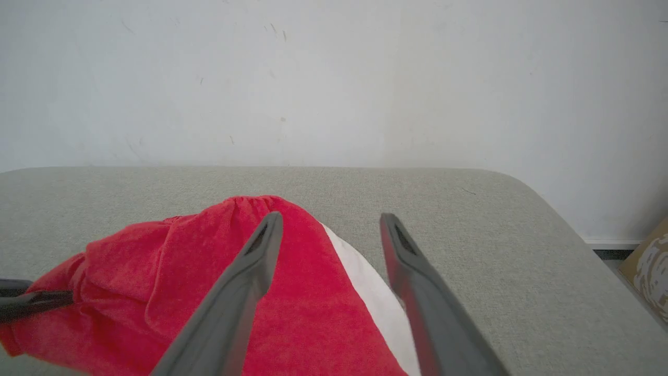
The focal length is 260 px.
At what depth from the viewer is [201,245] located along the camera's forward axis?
21.7cm

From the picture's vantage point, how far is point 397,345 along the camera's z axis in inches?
7.55

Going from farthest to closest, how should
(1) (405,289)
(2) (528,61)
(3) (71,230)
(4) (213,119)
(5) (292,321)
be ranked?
(4) (213,119), (2) (528,61), (3) (71,230), (5) (292,321), (1) (405,289)

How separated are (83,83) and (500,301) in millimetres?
825

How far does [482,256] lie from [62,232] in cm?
49.8

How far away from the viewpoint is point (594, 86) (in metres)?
0.458

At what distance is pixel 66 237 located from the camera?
29.8 centimetres

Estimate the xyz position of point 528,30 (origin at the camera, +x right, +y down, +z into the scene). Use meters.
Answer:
(0.330, -0.263, 0.418)

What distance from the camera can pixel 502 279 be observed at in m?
0.255

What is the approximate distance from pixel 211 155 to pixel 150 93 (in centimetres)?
17.5

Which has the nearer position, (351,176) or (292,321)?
(292,321)

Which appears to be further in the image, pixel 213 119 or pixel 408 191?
pixel 213 119

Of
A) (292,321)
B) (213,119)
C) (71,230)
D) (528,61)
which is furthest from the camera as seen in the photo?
(213,119)

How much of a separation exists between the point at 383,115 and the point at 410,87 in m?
0.073

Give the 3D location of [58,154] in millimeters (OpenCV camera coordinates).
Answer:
(-726, -86, 658)

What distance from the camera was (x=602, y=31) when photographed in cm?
40.6

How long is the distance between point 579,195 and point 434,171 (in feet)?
1.440

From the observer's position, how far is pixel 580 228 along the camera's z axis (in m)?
0.655

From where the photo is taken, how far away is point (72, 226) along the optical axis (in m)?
0.316

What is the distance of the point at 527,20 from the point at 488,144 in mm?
229

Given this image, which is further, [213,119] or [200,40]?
[213,119]

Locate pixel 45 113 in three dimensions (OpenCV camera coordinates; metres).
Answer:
(-0.688, -0.177, 0.588)

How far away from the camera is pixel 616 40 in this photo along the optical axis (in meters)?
0.411
